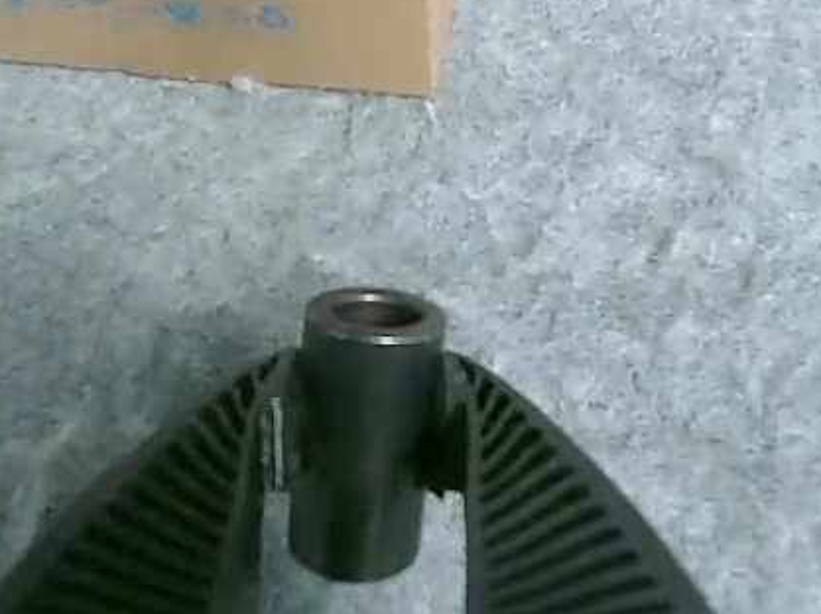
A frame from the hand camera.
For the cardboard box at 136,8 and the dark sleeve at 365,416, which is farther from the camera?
the cardboard box
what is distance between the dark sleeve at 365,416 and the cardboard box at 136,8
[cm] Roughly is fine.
~14 cm
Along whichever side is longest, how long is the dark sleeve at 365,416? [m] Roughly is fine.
~0.04 m
